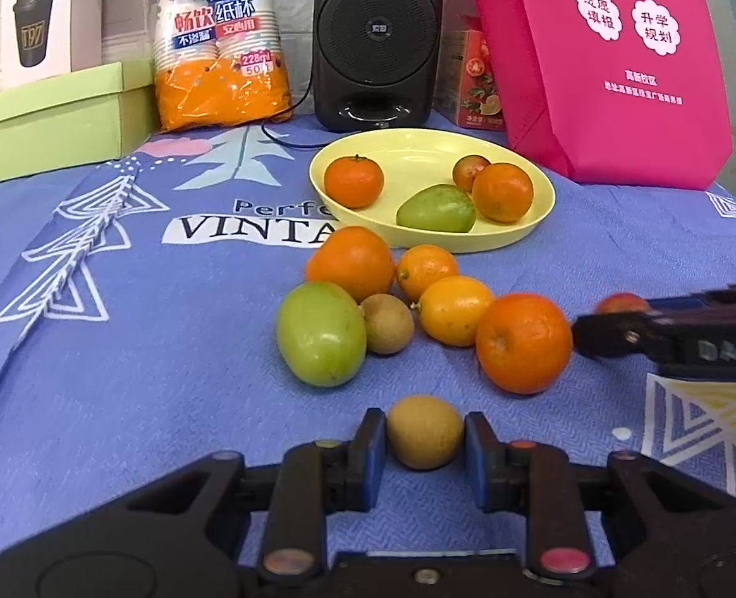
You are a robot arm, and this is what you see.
- pixel (280,535) camera depth: 68 mm.
- pixel (395,18) distance from lens: 405 mm.
- pixel (105,204) depth value: 324 mm.
